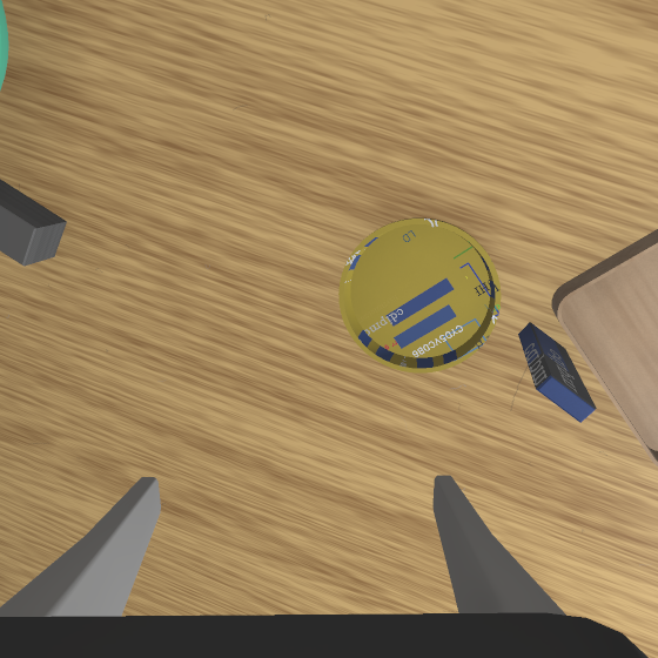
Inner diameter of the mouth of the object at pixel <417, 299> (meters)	0.075
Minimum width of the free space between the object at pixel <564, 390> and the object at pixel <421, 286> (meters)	0.015
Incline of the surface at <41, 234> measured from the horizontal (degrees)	89
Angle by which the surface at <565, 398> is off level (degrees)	0
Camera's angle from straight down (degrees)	23
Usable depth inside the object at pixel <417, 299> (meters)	0.011
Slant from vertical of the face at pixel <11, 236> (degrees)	90
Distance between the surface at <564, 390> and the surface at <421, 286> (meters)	0.092
